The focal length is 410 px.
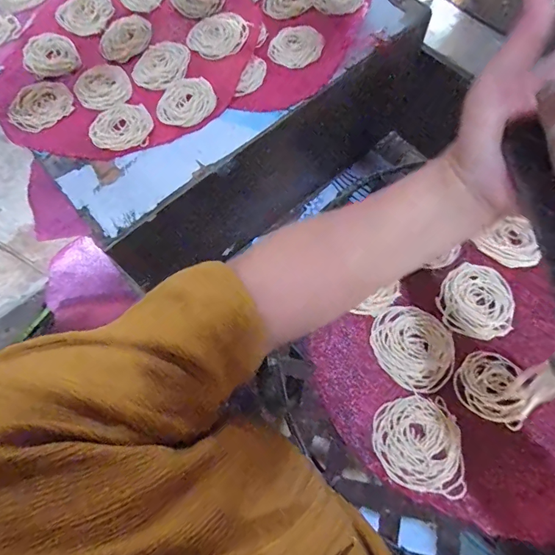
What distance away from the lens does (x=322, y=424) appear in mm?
397

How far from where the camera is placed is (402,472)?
376 mm

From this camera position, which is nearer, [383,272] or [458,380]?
[383,272]

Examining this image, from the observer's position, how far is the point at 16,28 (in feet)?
1.806

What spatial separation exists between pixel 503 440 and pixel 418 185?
259 mm

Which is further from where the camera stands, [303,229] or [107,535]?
[303,229]

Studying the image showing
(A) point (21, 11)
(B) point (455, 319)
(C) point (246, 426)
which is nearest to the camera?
(C) point (246, 426)

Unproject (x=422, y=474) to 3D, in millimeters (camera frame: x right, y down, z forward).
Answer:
(126, 171, 377)

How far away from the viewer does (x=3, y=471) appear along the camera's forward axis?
0.547 feet

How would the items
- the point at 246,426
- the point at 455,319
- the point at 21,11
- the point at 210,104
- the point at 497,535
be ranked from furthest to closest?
the point at 21,11
the point at 210,104
the point at 455,319
the point at 497,535
the point at 246,426

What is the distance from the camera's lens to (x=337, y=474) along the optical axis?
381 mm

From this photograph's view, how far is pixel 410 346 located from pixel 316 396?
105 mm

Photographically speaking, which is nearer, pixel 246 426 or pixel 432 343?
pixel 246 426

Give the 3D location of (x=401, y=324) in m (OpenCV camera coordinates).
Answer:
(0.124, 0.046, 0.425)

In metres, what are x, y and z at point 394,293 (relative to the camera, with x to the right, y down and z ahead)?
(0.120, 0.016, 0.433)

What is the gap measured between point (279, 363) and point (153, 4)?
0.521 meters

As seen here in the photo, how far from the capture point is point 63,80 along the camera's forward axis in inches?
20.53

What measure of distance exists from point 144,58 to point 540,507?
64.2 centimetres

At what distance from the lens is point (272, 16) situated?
54.2 cm

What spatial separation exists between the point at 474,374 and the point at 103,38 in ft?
2.003

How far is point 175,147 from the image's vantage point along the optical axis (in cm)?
47.8

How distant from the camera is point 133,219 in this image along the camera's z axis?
0.444 metres

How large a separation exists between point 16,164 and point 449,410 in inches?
45.05
